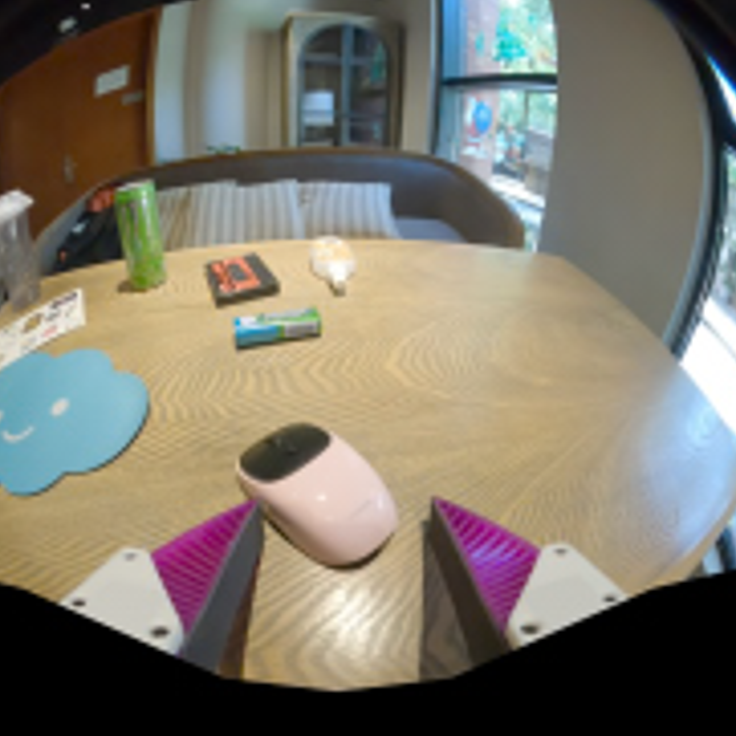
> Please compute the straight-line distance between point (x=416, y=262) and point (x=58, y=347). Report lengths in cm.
approximately 51.1 cm
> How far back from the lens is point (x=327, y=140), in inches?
approximately 86.2 in
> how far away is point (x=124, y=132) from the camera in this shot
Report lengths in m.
approximately 1.898 m
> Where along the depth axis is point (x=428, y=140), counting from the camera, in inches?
approximately 76.2 in
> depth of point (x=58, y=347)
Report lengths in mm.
approximately 302 mm
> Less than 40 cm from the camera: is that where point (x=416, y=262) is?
no
